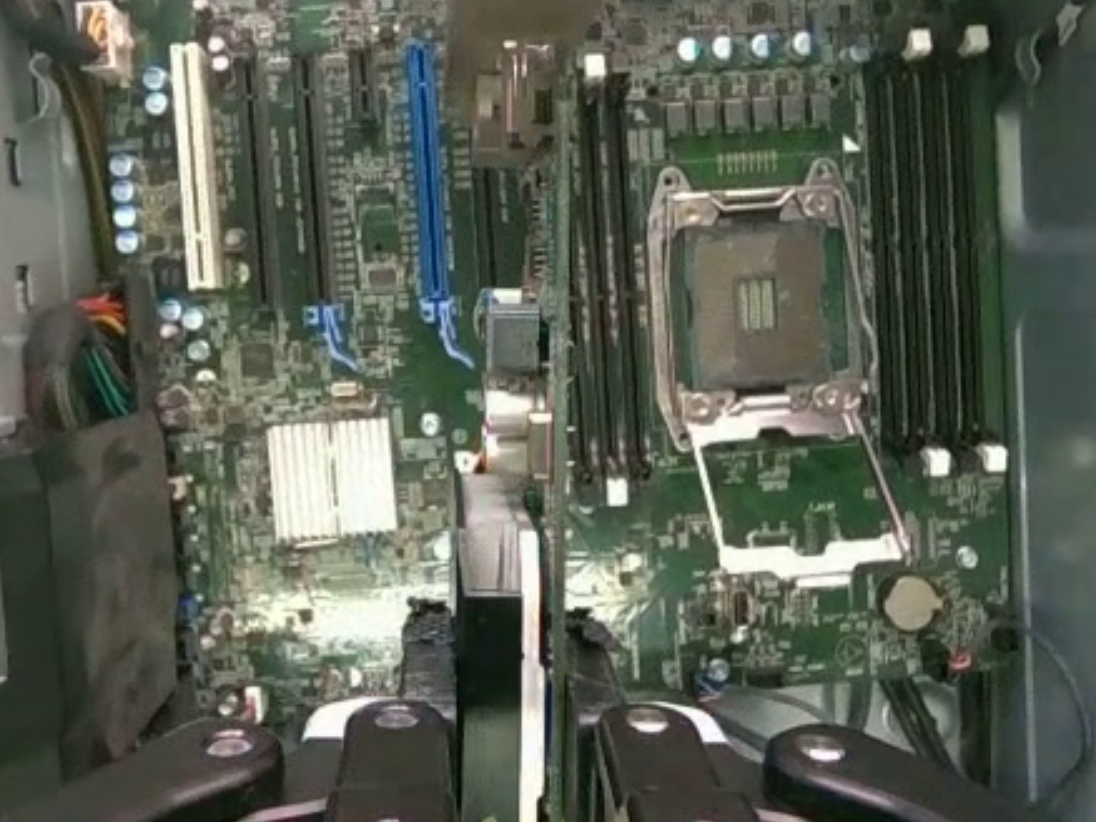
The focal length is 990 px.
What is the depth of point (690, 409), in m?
0.357
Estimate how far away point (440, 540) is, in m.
0.363
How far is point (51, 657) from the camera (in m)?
0.248
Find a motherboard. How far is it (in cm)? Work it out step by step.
Location: (773, 144)
Edges: (159, 314), (994, 243)
Apparent size = sqrt((994 - 159)^2 + (314 - 243)^2) = 838 px
Physical size ≈ 30.4 cm
Depth = focal length * physical size / apparent size = 990 * 30.4 / 838 = 35.9 cm
